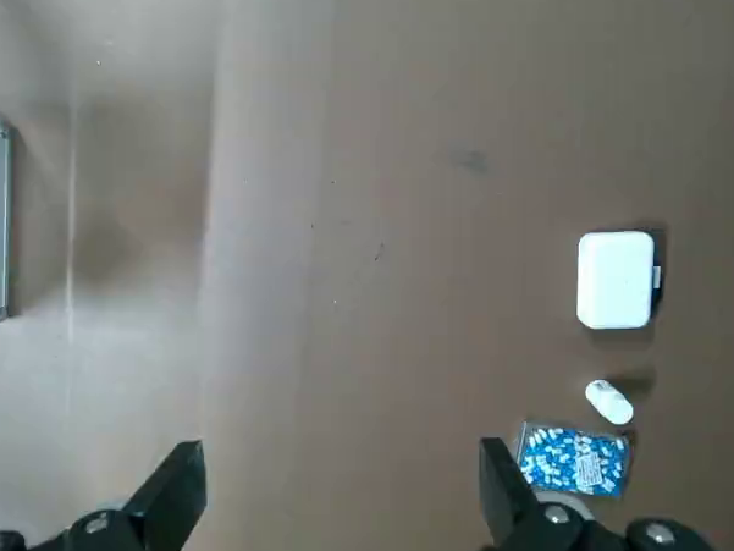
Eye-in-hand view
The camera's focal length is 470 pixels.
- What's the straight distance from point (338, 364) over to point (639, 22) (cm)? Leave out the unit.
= 51.2
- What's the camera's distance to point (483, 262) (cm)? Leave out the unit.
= 55.6
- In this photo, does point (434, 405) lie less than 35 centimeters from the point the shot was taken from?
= Nope
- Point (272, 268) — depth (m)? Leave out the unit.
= 0.570
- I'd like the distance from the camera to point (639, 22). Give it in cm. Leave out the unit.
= 50.6
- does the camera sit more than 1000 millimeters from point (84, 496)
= Nope
